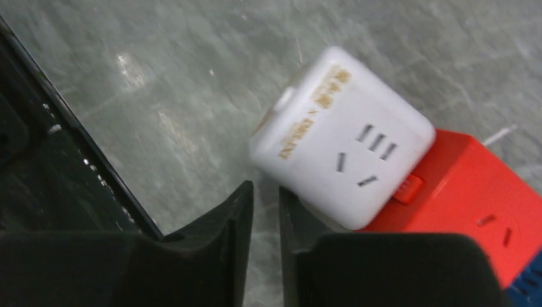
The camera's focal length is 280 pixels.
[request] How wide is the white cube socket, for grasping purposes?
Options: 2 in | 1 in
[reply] 2 in
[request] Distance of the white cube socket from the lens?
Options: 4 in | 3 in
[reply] 4 in
